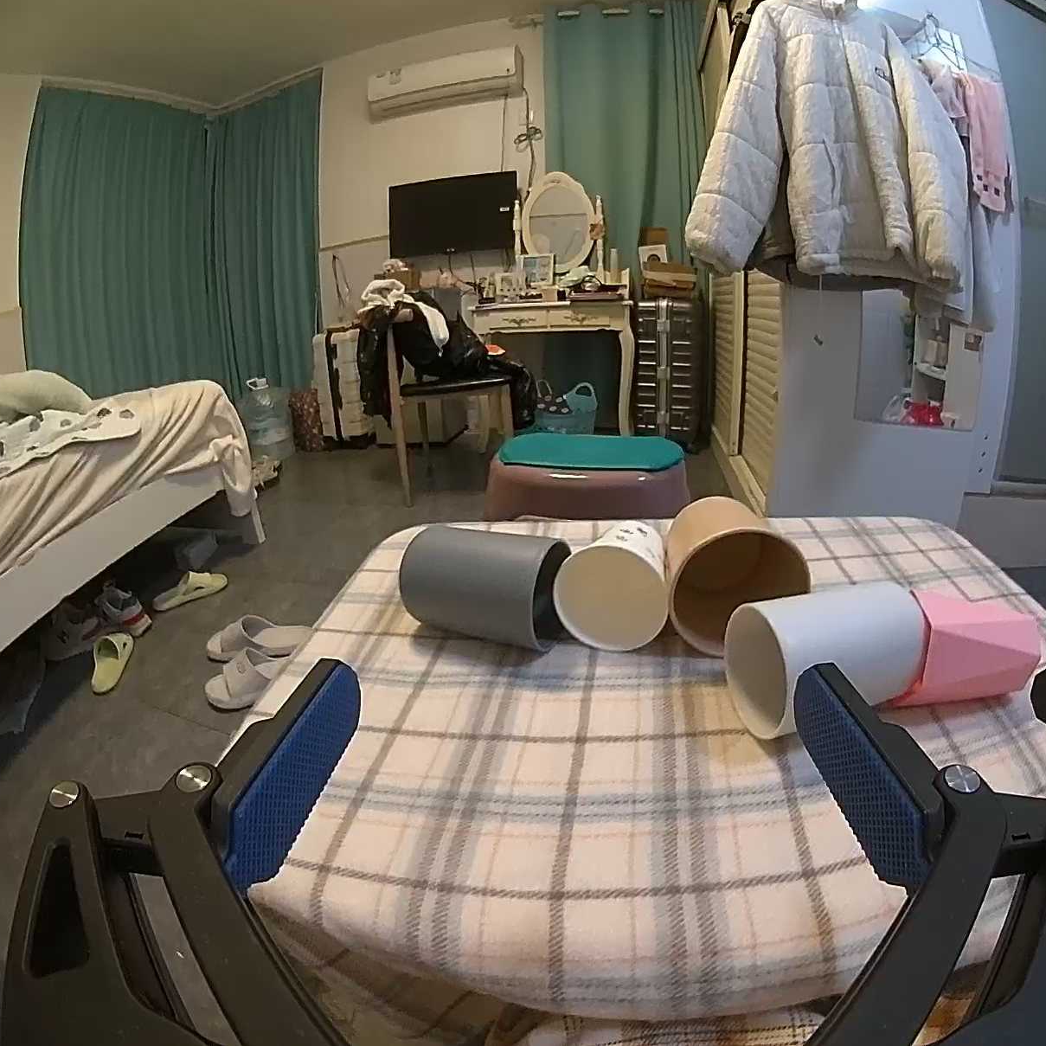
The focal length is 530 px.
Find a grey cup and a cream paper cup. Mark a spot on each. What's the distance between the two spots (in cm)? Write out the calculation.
Grey cup: pixel (478, 584), depth ≈ 31.5 cm
Cream paper cup: pixel (613, 593), depth ≈ 32.4 cm
Gap in the image plane ≈ 8.2 cm
Depth gap = 32.4 - 31.5 = 0.9 cm
Distance = √(gap in the image plane² + depth gap²) = √(8.2² + 0.9²) = 8.2 cm
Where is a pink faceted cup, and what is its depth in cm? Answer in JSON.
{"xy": [977, 649], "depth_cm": 22.6}
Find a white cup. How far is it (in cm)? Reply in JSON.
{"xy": [824, 649], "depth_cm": 22.6}
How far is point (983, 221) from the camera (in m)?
0.885
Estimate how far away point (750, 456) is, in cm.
179.2
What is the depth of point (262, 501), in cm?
205.4
